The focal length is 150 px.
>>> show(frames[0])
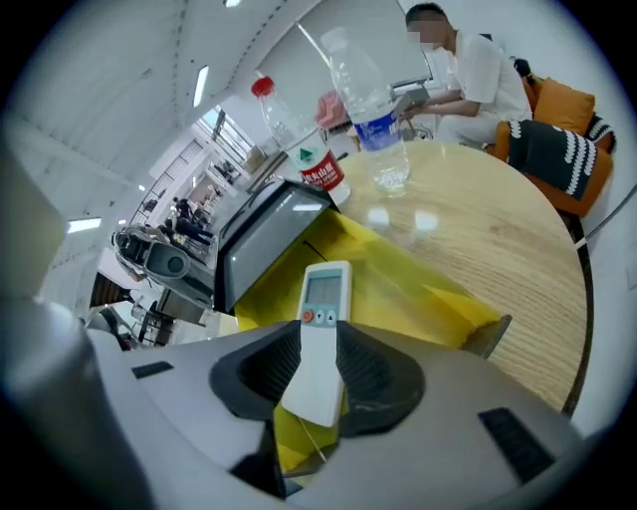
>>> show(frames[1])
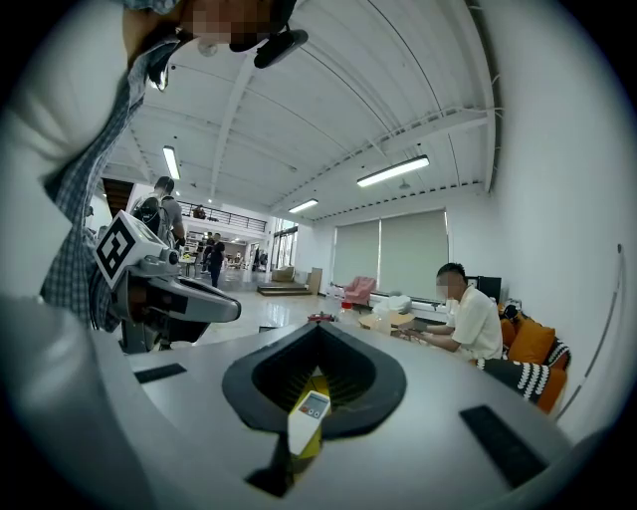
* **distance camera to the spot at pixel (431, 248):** 3002 millimetres.
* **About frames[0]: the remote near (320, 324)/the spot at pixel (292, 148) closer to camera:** The remote near (320, 324).
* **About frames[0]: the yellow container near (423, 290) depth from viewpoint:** 126 millimetres.
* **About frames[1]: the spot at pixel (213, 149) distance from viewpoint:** 2138 millimetres.
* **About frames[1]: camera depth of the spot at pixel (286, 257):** 5070 millimetres.
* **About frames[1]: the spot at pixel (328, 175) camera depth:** 2765 millimetres.
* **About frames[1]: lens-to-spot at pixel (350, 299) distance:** 3734 millimetres.
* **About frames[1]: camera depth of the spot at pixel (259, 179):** 3270 millimetres.
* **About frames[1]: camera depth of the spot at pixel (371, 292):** 3864 millimetres.
